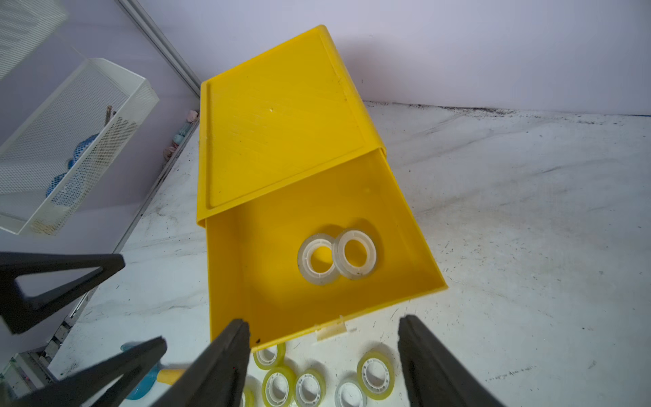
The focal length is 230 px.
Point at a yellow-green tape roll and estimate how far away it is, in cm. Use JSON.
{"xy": [376, 380], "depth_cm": 31.2}
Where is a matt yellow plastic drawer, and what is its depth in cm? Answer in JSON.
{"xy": [297, 177], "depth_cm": 20.5}
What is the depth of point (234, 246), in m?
0.254
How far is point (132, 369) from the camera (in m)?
0.147
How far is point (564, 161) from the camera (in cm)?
35.9
